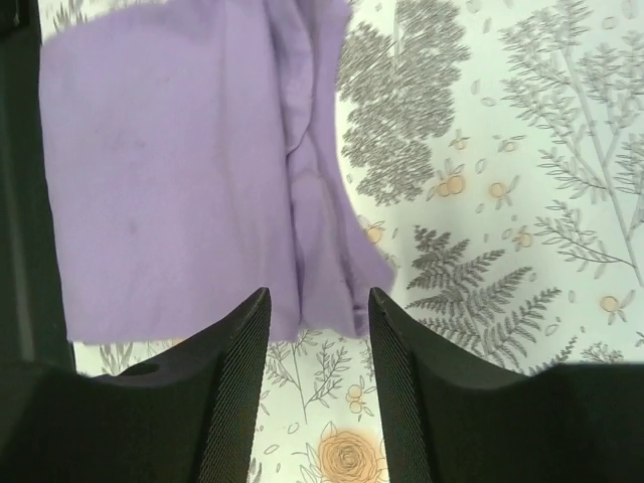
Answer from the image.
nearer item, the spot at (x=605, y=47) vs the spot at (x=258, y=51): the spot at (x=605, y=47)
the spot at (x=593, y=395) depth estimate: 3.2 cm
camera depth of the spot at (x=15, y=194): 35.7 cm
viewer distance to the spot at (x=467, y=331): 24.2 cm
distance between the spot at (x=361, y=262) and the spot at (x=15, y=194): 32.6 cm
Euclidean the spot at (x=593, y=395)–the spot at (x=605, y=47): 26.1 cm
